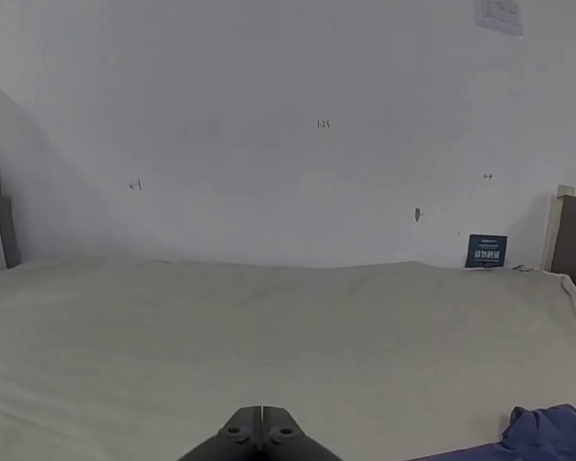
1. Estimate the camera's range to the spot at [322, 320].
70.8 cm
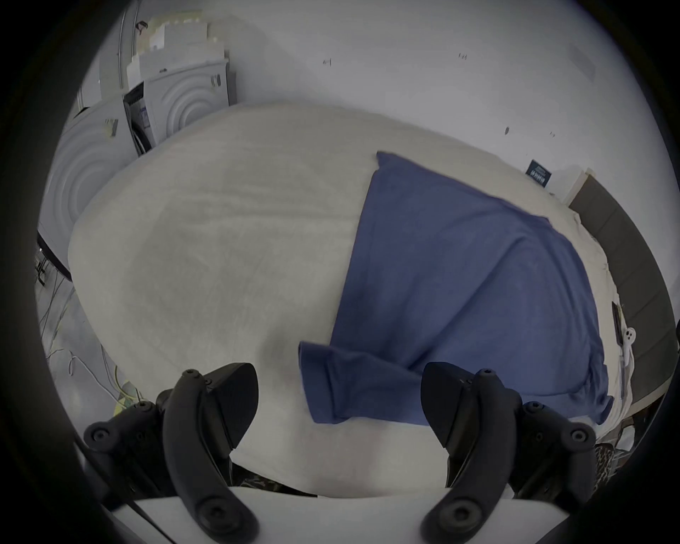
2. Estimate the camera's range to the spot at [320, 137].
41.8 cm
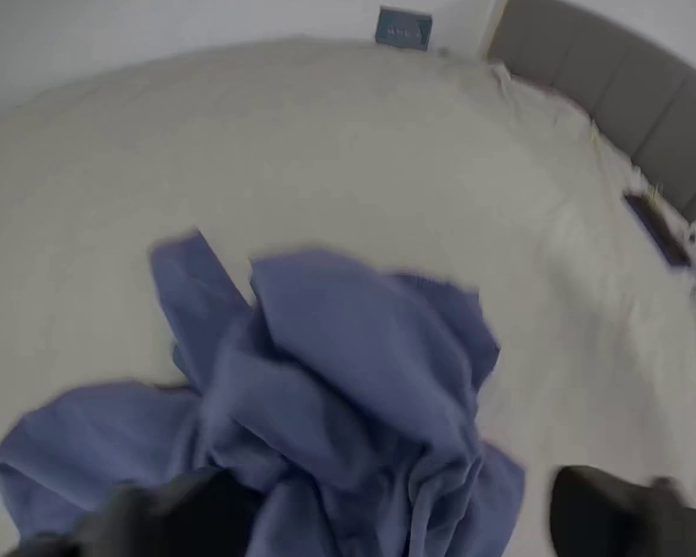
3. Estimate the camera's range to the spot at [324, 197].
32.5 cm
